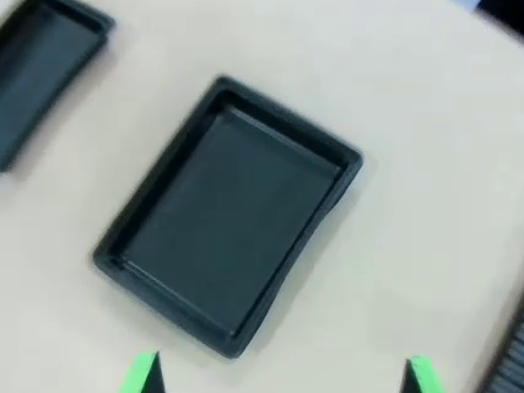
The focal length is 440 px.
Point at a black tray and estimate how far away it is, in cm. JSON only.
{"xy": [208, 237], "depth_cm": 35.3}
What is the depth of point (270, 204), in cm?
35.5
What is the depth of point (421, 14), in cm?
38.0
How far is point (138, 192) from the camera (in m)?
0.33
